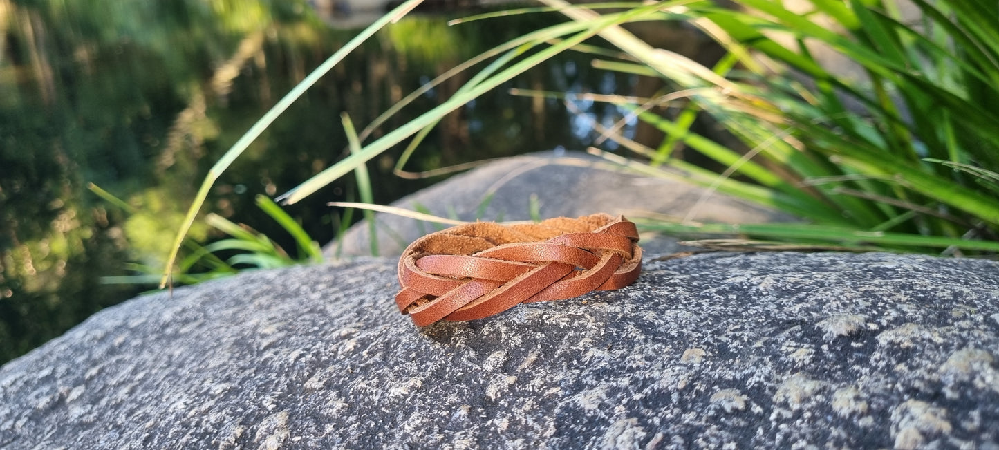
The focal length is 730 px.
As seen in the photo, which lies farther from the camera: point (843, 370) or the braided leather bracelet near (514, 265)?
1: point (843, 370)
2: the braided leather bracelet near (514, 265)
2
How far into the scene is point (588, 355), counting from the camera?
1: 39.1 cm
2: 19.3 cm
2
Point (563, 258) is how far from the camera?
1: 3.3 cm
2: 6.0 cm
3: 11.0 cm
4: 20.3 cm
4
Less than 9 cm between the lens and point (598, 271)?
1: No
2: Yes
1
